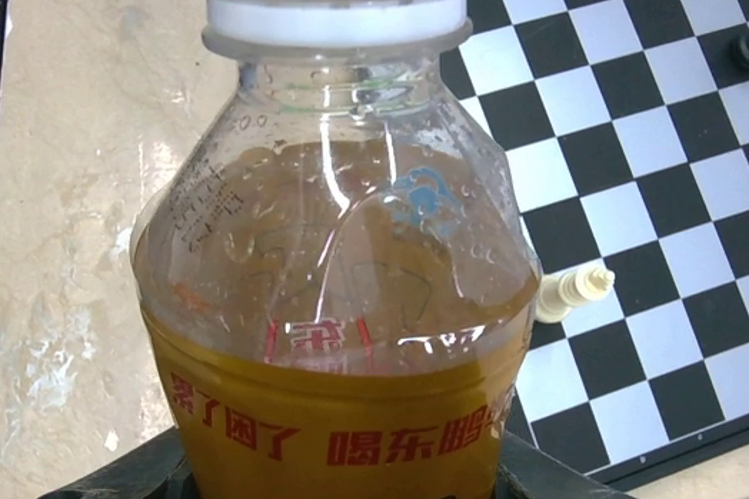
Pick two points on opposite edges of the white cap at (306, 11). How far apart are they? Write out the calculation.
Physical size ≈ 3.0 cm
Edges: (207, 11), (466, 11)
Apparent size = 466 - 207 = 259 px
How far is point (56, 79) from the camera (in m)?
0.31
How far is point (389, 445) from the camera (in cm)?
6.9
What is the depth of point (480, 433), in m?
0.08
